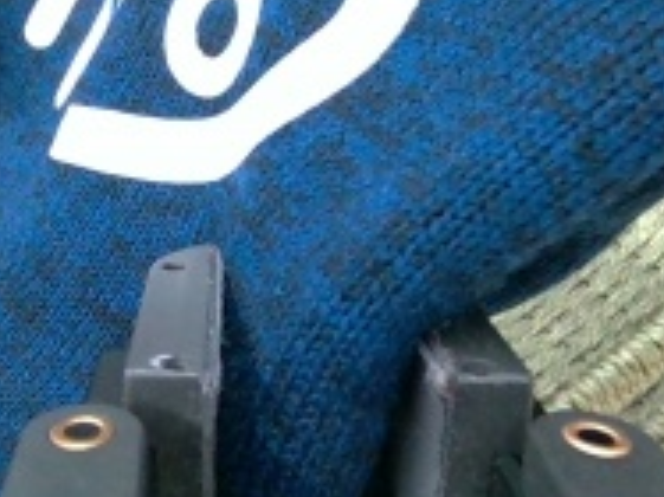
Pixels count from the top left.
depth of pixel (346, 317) Approximately 0.088 m.
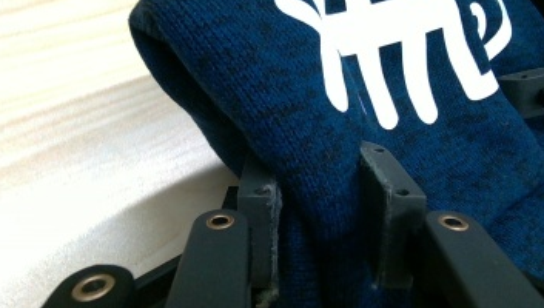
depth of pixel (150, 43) Approximately 0.089 m.
